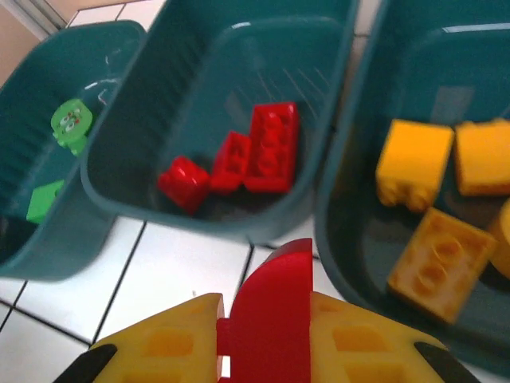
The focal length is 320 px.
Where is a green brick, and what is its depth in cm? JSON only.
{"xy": [44, 199], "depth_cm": 28.7}
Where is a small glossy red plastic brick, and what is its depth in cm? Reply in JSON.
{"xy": [280, 275], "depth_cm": 7.2}
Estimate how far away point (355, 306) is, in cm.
7.8
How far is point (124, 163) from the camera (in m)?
0.241
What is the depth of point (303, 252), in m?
0.072
